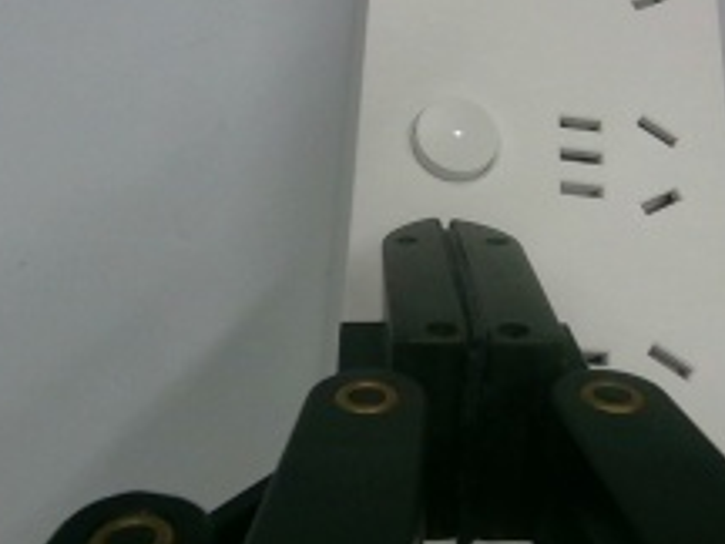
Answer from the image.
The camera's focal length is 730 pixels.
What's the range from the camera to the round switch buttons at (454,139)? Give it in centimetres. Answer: approximately 12.5 centimetres
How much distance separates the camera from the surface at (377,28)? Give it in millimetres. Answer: approximately 134 millimetres
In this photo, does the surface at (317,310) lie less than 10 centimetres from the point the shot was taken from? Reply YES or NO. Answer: NO
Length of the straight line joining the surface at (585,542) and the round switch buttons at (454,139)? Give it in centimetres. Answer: approximately 7.6 centimetres
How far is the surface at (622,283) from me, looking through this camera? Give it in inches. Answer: approximately 4.8 inches
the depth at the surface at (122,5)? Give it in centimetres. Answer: approximately 16.7 centimetres
